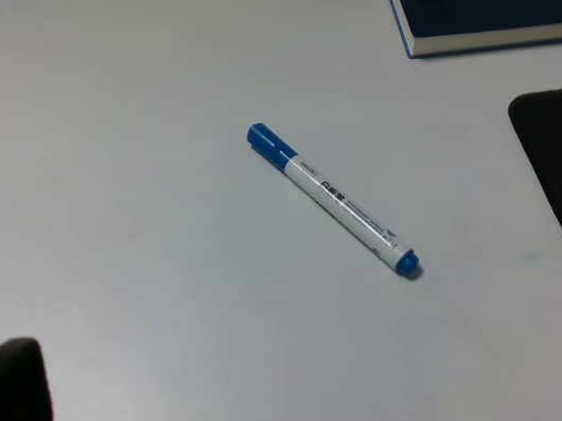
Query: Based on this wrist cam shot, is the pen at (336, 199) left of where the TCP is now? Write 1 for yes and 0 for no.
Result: 0
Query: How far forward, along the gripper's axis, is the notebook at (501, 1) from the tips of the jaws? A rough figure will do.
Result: approximately 41 cm
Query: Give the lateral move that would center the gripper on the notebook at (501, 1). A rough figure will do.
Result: right: 16 cm
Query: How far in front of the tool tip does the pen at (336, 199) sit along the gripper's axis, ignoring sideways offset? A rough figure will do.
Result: approximately 26 cm
